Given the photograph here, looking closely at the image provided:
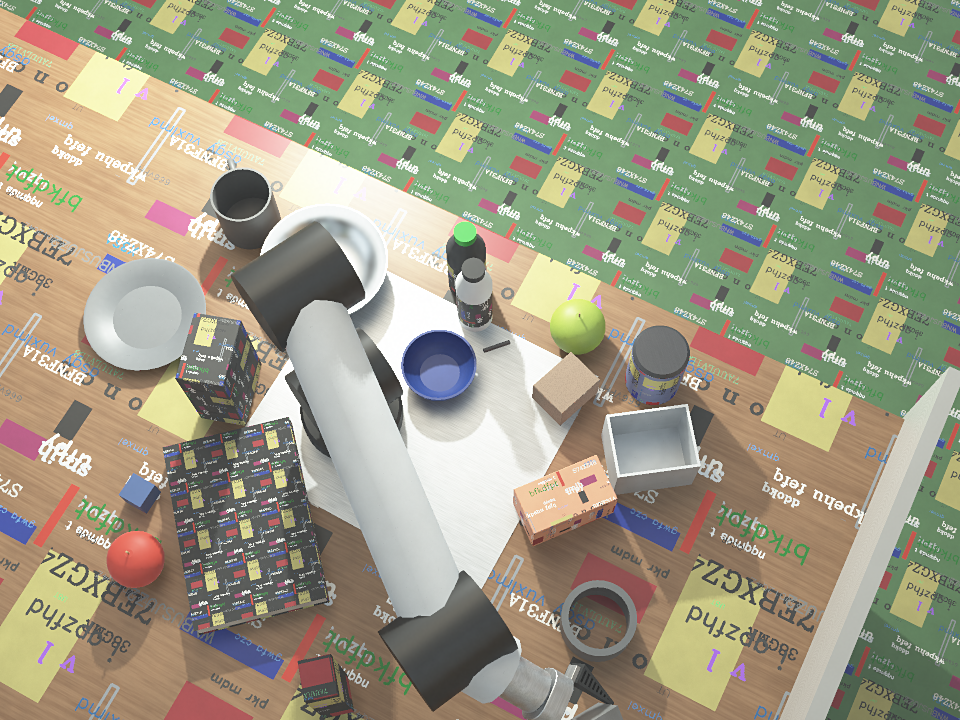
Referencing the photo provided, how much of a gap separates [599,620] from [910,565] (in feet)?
3.40

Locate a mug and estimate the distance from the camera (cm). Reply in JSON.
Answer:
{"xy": [244, 202], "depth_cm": 184.5}

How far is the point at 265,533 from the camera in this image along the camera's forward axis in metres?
1.64

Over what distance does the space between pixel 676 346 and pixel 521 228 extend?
3.589 feet

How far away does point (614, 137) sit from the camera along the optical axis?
2.77 meters

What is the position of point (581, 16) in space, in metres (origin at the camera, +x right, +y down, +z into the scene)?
(0.230, -0.778, 2.885)

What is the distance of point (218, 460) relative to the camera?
1674 mm

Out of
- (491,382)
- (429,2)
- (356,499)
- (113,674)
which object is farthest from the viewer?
(429,2)

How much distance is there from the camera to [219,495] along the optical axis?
1.66 metres

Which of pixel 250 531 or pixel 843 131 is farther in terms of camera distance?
pixel 843 131

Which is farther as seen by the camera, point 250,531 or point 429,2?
point 429,2

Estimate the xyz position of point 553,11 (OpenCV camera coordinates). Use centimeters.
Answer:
(16.7, -79.1, 289.1)

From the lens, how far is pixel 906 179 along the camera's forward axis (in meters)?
2.72

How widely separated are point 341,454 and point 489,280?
1.292 feet

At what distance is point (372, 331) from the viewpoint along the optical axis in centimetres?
177.2

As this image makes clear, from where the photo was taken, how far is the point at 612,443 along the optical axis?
5.318 feet

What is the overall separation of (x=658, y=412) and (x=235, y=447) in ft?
1.82

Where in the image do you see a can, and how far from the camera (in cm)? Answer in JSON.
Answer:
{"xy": [657, 364], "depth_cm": 163.1}

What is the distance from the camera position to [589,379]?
1.69 m
